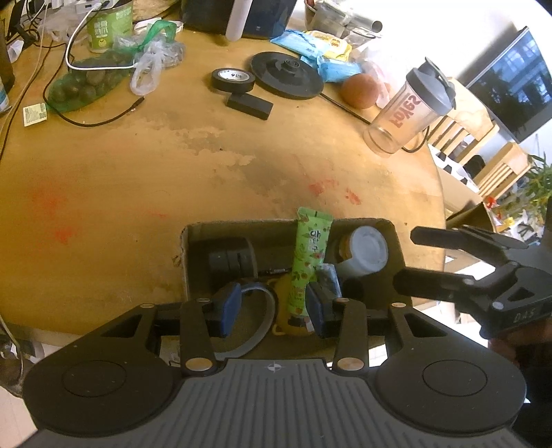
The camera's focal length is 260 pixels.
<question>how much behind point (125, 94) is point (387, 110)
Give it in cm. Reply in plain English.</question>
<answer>Around 7.0 cm, I think.</answer>
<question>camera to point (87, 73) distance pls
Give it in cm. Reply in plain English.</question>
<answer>About 23.9 cm from the camera.</answer>
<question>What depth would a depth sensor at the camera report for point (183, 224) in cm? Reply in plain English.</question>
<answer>It's about 27.1 cm away.</answer>
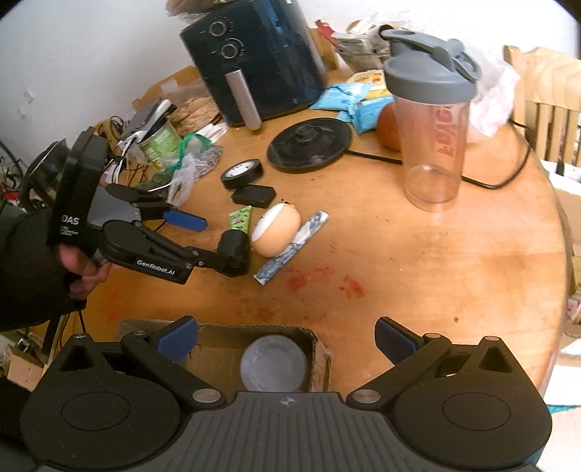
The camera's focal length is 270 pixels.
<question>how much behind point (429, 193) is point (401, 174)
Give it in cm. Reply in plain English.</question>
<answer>Around 7.0 cm, I think.</answer>
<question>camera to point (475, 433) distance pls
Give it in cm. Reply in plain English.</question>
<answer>About 3.6 cm from the camera.</answer>
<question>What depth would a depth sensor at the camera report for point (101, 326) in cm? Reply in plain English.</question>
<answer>It's about 37.9 cm away.</answer>
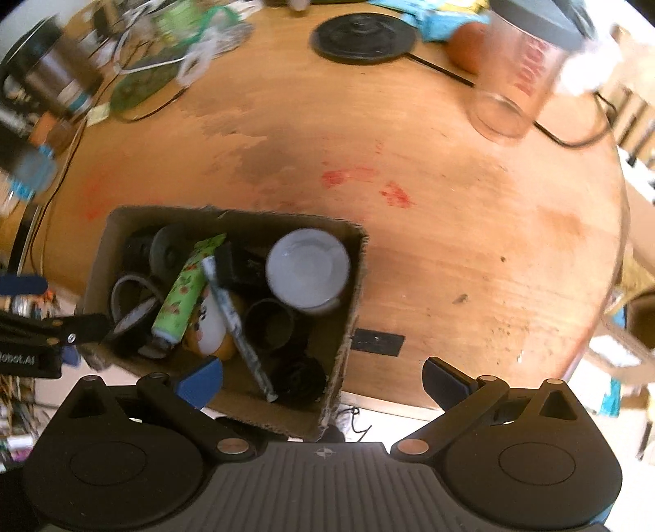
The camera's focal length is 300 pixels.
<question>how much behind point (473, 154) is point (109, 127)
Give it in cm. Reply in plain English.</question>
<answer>Around 11.9 cm, I think.</answer>
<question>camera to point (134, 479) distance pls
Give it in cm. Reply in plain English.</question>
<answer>About 3.9 cm from the camera.</answer>
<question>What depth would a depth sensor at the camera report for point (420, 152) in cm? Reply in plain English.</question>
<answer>It's about 28.7 cm away.</answer>
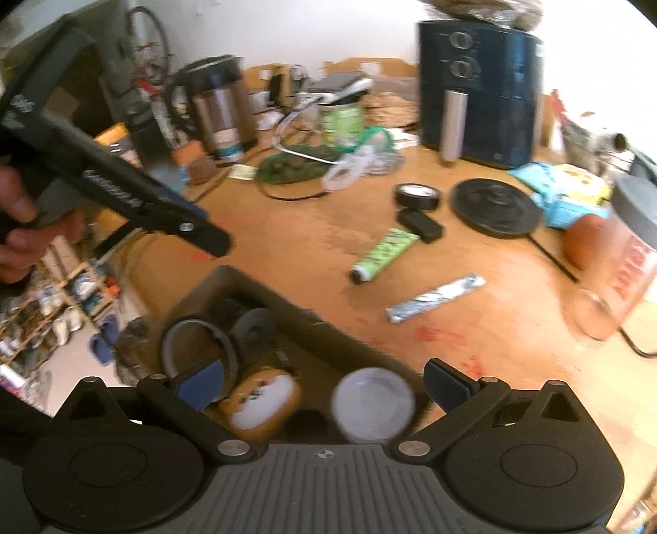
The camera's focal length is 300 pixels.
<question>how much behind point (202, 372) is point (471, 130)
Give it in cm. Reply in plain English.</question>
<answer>Around 37.9 cm, I think.</answer>
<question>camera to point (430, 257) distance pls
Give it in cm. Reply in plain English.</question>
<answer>About 36.3 cm from the camera.</answer>
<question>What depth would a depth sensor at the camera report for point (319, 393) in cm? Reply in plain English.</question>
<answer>It's about 26.4 cm away.</answer>
